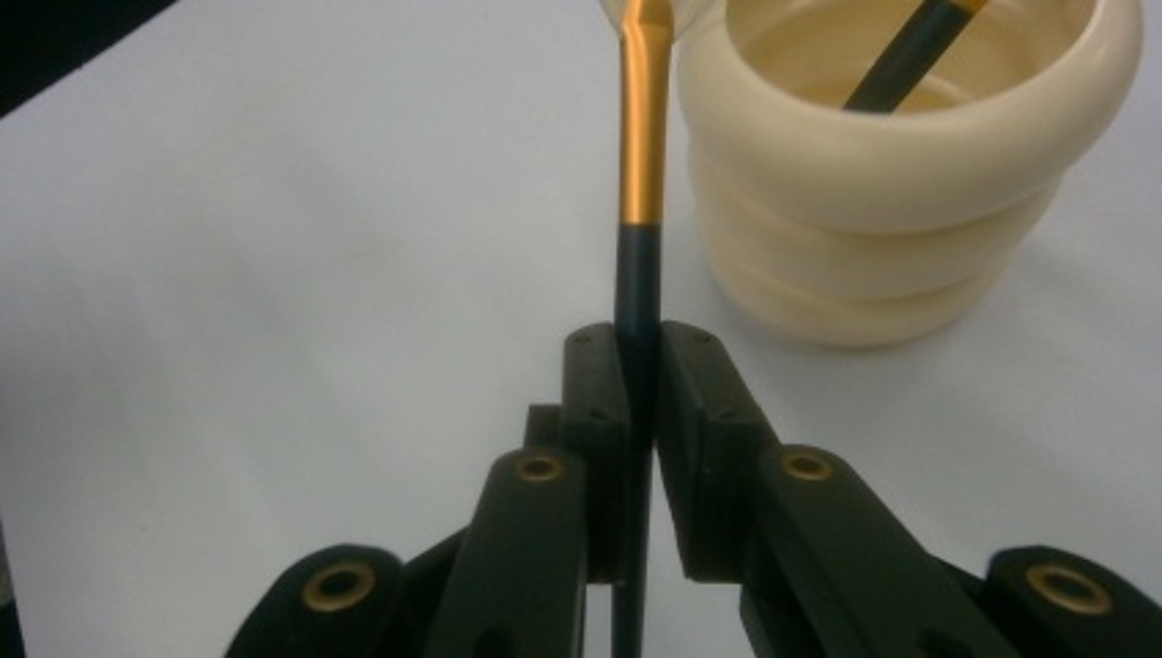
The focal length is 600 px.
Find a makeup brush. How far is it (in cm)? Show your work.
Position in the image: (897, 83)
Opposite edges: (894, 36), (929, 67)
Span in pixels = sqrt((929 - 894)^2 + (67 - 36)^2) = 47 px
Physical span: about 1.3 cm
Depth = focal length * physical span / span in pixels = 600 * 1.3 / 47 = 16.6 cm
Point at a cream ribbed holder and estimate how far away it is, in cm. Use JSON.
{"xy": [870, 212], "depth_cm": 13.9}
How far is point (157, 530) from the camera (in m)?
0.242
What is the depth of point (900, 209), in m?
0.137
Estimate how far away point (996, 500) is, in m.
0.178
